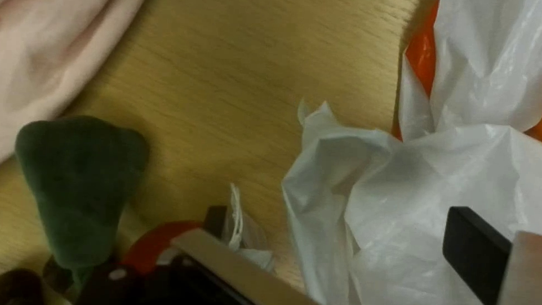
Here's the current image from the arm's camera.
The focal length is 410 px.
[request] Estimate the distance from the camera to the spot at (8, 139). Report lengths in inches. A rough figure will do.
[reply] About 9 inches.
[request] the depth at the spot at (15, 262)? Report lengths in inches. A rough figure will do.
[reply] About 10 inches.
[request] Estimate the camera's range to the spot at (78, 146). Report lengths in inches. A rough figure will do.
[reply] About 8 inches.
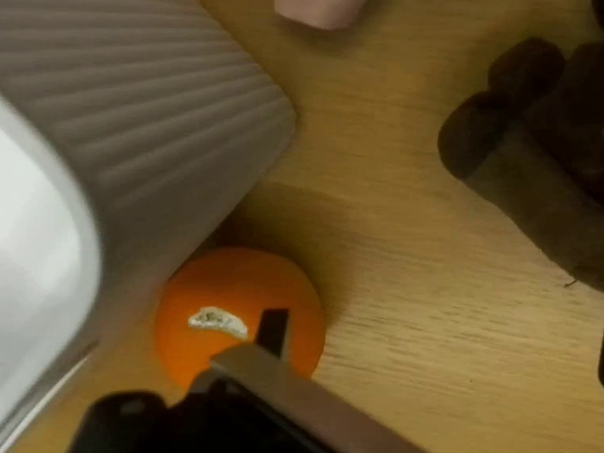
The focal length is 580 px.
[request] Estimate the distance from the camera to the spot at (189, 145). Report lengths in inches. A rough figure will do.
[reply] About 6 inches.
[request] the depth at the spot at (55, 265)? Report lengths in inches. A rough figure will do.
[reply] About 13 inches.
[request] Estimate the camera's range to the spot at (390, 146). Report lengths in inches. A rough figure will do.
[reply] About 10 inches.
